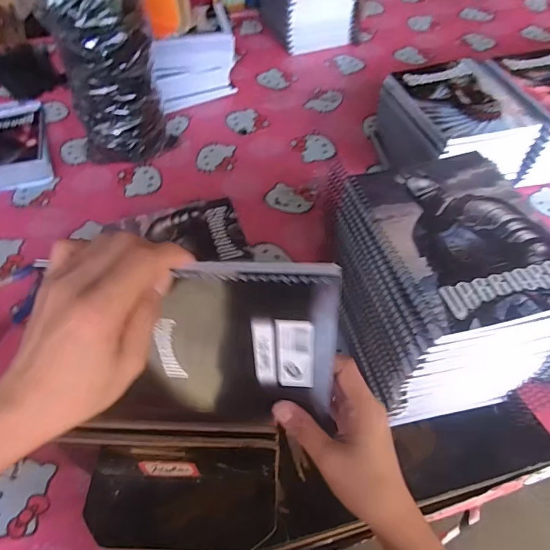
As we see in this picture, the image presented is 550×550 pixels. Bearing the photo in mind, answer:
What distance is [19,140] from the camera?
2.820ft

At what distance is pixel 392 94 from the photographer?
0.751 metres

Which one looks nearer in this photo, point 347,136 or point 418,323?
point 418,323

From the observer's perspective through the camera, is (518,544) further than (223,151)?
Yes

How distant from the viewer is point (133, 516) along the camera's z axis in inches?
16.81

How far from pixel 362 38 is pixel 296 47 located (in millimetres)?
177

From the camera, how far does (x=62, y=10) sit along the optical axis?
601mm

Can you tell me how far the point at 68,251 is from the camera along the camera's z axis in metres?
0.273

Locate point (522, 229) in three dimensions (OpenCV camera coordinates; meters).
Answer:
(0.224, -0.039, 0.410)

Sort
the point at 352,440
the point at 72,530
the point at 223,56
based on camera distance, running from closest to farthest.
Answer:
the point at 352,440, the point at 72,530, the point at 223,56

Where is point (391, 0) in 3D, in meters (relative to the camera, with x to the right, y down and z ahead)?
(0.321, -0.750, 1.304)

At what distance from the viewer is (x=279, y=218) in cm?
73.7

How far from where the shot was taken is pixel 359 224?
44.3 cm

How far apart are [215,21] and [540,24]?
84.5 centimetres

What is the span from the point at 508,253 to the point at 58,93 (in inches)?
39.57

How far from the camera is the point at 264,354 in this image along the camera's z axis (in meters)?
0.317

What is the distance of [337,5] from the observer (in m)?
1.055

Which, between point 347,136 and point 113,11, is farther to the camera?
point 347,136

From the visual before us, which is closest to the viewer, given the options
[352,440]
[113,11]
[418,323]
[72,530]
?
[352,440]

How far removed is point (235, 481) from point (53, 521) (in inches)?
7.73

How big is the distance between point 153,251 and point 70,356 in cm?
7.4

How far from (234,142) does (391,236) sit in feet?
1.766

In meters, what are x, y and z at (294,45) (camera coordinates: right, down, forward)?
(0.044, -0.527, 1.078)
